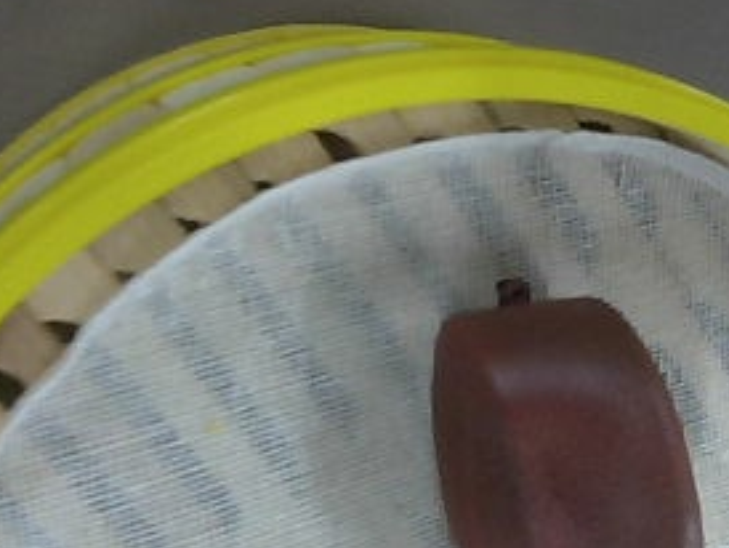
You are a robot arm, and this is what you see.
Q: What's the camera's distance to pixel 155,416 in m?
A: 0.21 m
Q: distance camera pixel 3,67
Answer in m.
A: 0.28 m
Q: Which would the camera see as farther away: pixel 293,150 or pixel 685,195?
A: Pixel 685,195
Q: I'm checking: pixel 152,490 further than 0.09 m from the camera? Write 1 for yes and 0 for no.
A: 1
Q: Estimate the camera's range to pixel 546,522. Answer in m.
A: 0.20 m
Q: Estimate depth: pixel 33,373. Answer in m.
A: 0.19 m
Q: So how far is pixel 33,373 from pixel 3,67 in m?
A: 0.11 m
